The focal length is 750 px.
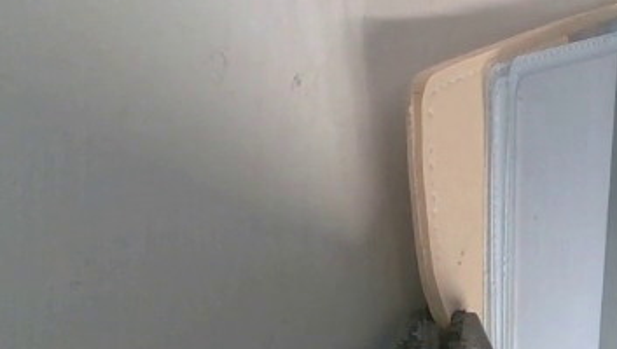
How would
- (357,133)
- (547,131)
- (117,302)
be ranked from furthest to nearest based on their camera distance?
(547,131) → (357,133) → (117,302)

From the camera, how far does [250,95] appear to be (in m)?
0.116

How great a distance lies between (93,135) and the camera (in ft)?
0.334

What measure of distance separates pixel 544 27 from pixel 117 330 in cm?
10.9

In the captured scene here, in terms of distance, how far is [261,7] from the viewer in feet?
0.378

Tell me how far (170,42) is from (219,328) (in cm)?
4.3

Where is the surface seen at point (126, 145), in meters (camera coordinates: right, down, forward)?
(-0.023, -0.004, 0.105)

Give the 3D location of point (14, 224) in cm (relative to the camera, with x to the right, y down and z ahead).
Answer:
(-3.4, 0.6, 9.7)

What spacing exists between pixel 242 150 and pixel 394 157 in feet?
0.108

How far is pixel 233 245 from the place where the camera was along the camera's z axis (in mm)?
118

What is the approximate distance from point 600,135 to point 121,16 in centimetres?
11.4

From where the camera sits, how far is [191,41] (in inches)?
4.29

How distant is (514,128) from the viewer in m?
0.146

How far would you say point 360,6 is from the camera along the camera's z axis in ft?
0.420

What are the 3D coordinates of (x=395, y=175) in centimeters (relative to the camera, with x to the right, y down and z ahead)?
(1.6, 0.0, 13.9)

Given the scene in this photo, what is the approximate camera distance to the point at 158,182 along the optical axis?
109 mm

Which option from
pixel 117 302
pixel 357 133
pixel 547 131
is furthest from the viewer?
pixel 547 131

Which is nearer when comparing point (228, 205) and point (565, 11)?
point (228, 205)

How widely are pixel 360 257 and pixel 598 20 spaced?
80 millimetres

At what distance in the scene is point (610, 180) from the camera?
177mm

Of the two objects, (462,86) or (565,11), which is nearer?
(462,86)

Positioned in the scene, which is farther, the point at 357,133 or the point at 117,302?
the point at 357,133

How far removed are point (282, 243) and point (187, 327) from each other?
2.0cm
